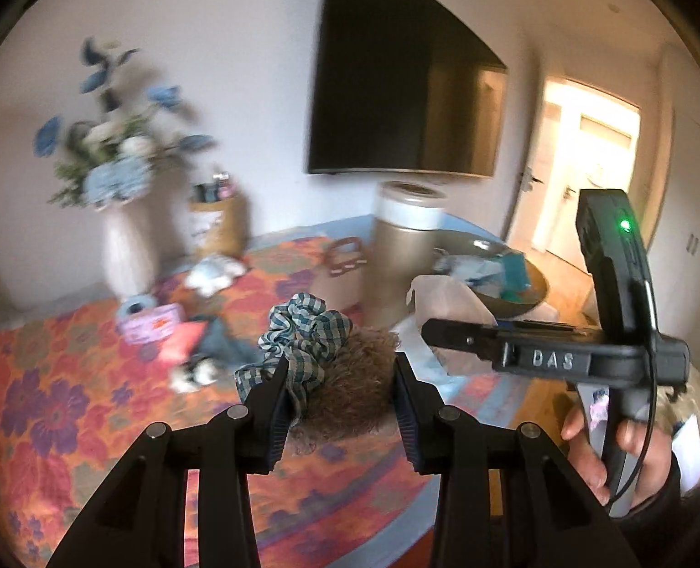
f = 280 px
| distant one of the spot at pixel (304, 181), the spot at pixel (222, 135) | The spot at pixel (304, 181) |
| the spot at pixel (481, 198) distance from viewpoint | 132.2 cm |
| the spot at pixel (531, 132) z distance from camera | 144.7 cm |
| closer to camera (the spot at pixel (490, 255) vs the spot at pixel (166, 231)) | The spot at pixel (166, 231) |
| the spot at pixel (552, 402) camera depth | 117.0 cm |
| distance between the spot at pixel (304, 181) and the spot at pixel (490, 255) | 45.3 cm |
| 3D distance between the spot at pixel (552, 402) and the spot at pixel (481, 198) | 121.1 cm |
